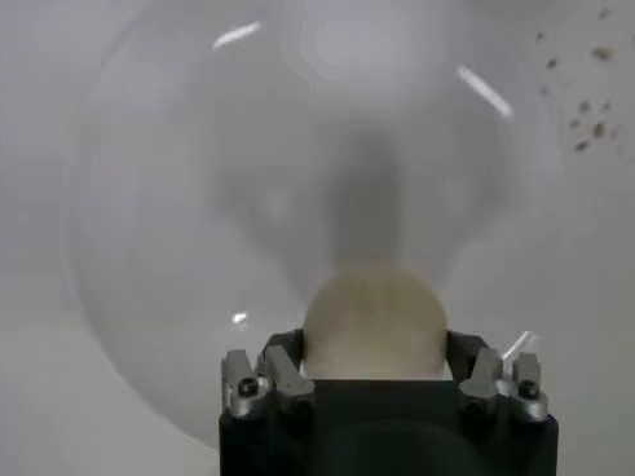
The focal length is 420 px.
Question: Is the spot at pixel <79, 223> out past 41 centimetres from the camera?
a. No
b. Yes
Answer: a

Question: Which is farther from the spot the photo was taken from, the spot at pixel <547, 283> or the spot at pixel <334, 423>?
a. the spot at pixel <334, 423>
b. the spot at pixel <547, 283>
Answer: b

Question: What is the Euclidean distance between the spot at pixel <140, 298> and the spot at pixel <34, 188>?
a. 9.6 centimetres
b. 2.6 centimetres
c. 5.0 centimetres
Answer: a

